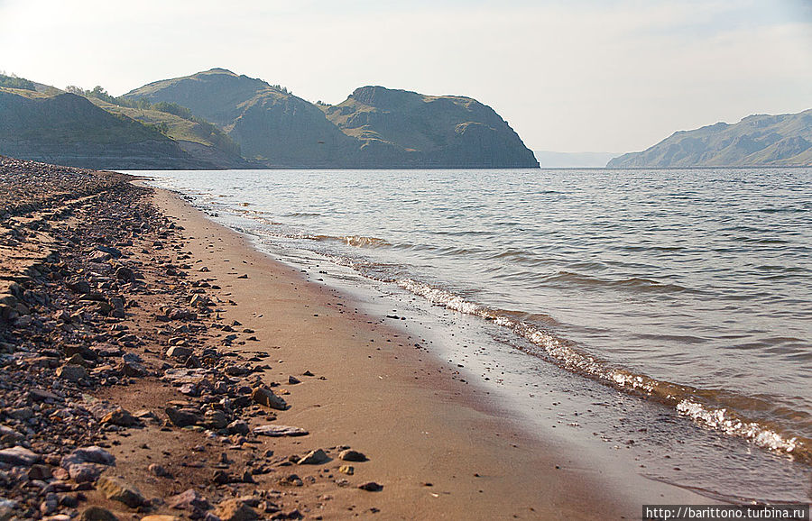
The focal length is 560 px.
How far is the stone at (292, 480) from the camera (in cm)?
382.4
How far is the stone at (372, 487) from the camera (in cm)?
384.2
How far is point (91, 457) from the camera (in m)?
3.488
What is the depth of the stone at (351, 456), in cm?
427.0
